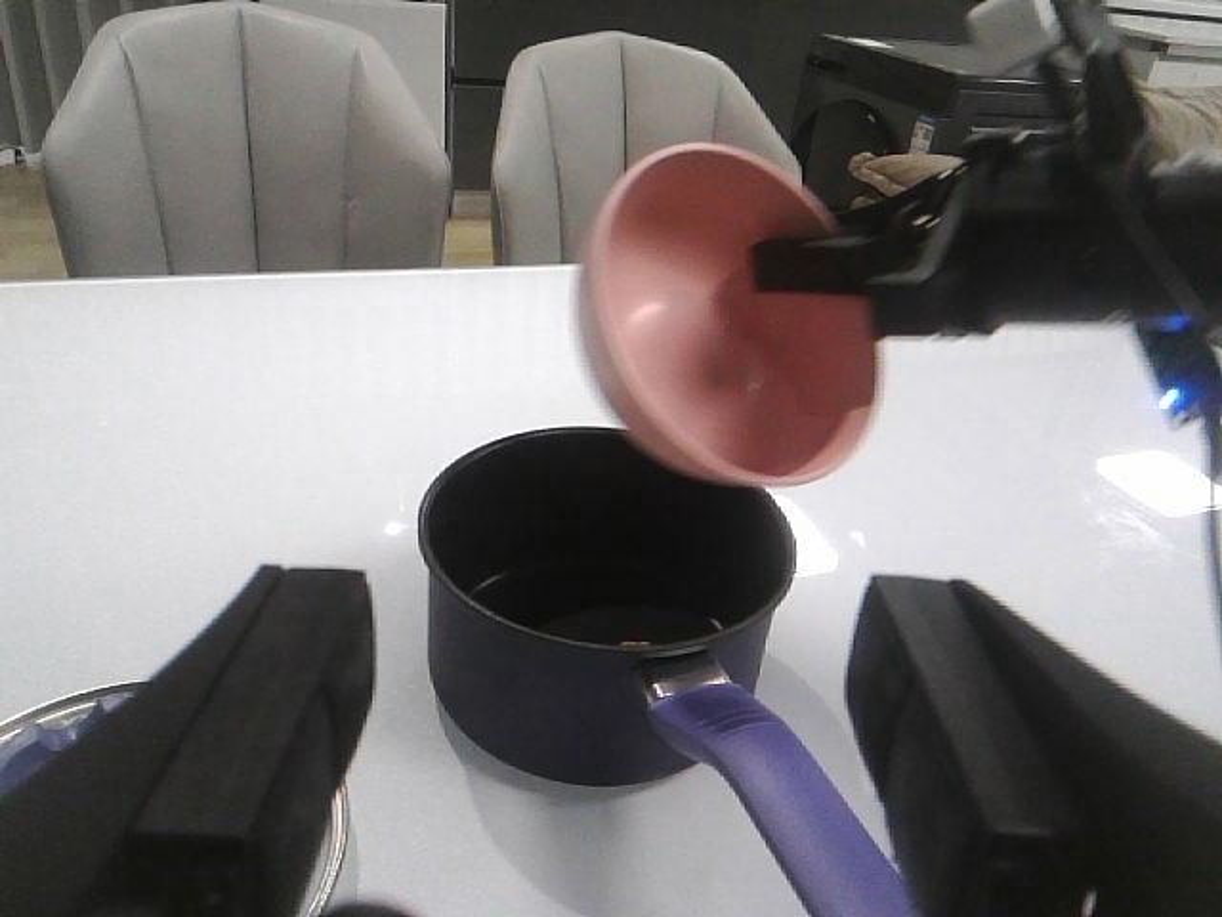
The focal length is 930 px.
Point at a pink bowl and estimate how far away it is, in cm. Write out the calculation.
Pixel: (739, 383)
Edges: (728, 148), (728, 482)
Apparent size = 482 - 148 = 334 px
Actual size ~ 13.0 cm
Distance from the camera = focal length * actual size / apparent size = 930 * 13.0 / 334 = 36.2 cm
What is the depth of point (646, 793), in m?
0.40
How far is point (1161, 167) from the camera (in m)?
0.31
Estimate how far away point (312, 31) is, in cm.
123.4
